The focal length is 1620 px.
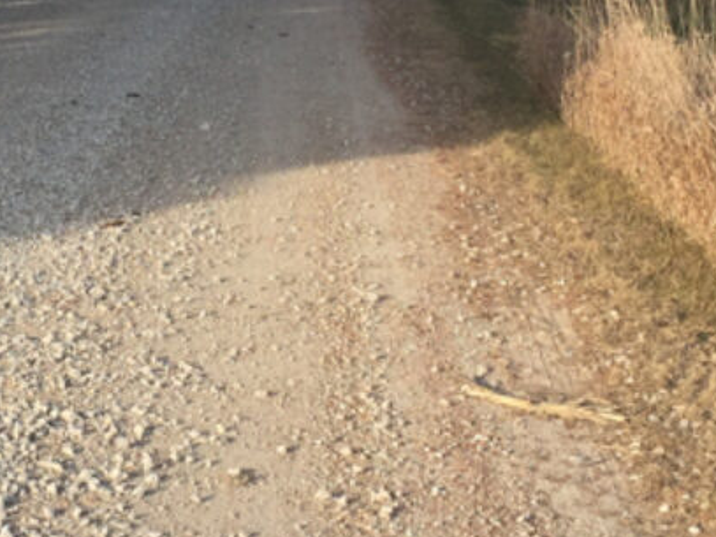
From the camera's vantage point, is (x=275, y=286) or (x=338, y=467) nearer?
(x=338, y=467)

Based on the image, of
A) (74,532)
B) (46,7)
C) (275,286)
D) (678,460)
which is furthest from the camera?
(46,7)

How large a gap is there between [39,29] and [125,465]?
33.1ft

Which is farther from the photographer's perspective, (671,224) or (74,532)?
(671,224)

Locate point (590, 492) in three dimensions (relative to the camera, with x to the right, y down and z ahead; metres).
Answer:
(0.61, 0.60, 4.66)

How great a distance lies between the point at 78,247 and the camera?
6.93m

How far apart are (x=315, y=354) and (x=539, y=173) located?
3.20 meters

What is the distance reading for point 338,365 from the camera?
220 inches

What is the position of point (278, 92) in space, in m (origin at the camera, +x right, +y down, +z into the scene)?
(-0.54, -1.19, 11.03)

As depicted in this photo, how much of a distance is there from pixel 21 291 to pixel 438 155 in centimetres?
341

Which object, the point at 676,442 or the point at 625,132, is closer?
the point at 676,442

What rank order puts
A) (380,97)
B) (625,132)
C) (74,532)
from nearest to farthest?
(74,532) → (625,132) → (380,97)

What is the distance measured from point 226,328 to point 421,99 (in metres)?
5.15

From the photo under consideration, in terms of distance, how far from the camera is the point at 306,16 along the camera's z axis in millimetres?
15297

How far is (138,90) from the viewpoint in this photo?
35.6 ft

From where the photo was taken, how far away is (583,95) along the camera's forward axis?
9522 mm

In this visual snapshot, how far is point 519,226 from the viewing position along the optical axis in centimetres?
758

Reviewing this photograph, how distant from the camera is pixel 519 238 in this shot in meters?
7.38

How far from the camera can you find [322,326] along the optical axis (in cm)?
602

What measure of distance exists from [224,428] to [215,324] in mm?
1062

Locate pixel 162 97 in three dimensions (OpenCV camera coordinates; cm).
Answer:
(-129, -113, 1064)

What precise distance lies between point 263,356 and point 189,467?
1.05m

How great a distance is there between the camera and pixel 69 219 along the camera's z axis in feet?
24.3
